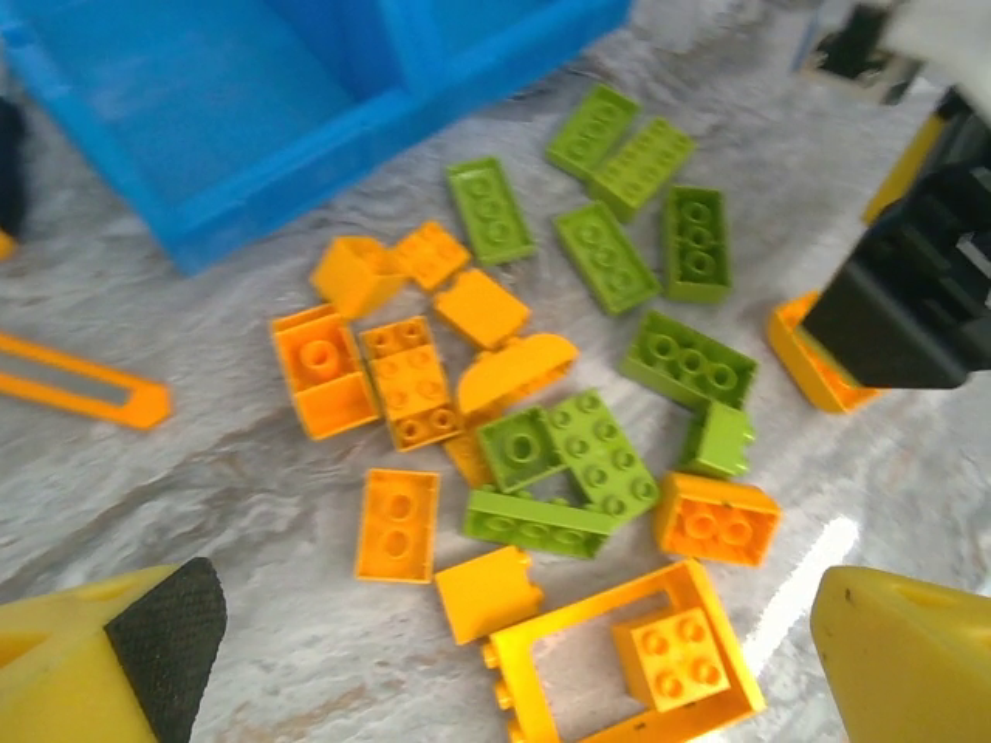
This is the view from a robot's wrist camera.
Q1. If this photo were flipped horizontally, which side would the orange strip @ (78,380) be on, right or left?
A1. right

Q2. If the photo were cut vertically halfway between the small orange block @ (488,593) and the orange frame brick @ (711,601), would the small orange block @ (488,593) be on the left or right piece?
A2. left

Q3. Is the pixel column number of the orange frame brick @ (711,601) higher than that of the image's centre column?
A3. yes

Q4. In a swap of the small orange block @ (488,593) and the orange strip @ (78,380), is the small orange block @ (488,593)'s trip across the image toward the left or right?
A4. left

